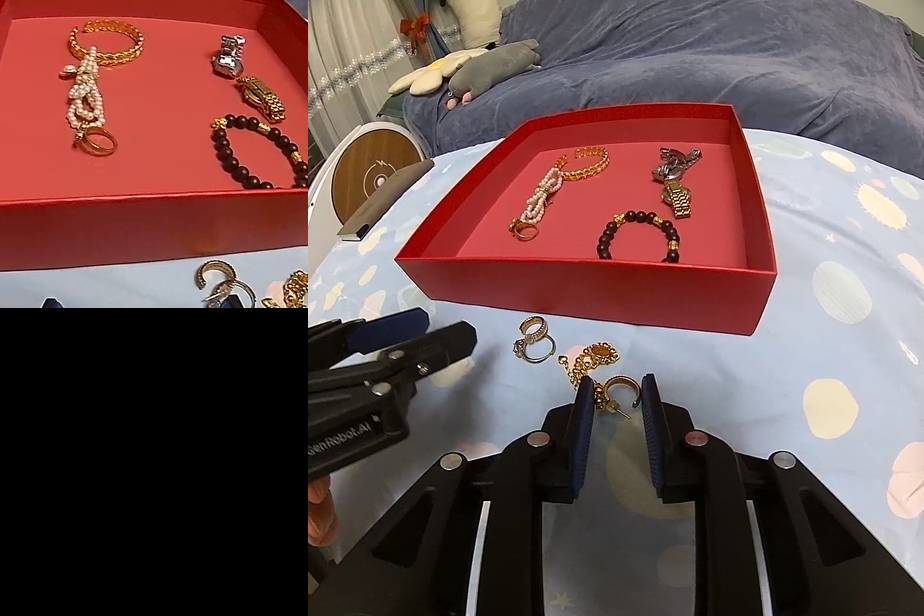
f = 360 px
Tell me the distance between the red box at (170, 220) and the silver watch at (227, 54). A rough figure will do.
About 7 inches.
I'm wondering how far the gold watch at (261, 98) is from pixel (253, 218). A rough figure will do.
Roughly 5 inches in a straight line.
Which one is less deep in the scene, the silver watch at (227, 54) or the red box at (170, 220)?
The red box is closer to the camera.
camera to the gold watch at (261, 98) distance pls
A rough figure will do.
Roughly 10 inches.
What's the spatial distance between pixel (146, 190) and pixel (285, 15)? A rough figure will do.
Estimated: 9 inches.
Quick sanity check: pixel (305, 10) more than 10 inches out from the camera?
yes
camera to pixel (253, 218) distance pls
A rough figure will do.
I'd say 6 inches.
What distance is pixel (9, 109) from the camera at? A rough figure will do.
About 8 inches.
